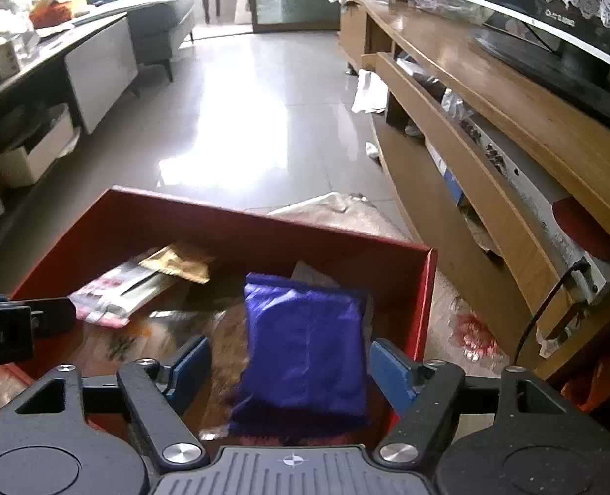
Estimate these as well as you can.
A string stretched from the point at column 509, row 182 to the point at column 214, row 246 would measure 329 millimetres.
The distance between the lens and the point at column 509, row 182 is 373 millimetres.
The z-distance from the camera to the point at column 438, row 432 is 63 millimetres.
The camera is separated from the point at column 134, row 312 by 214 millimetres.
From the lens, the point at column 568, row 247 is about 276 millimetres away.
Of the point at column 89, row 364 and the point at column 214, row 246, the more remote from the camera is the point at column 214, row 246.
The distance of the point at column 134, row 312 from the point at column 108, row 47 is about 1232 millimetres.
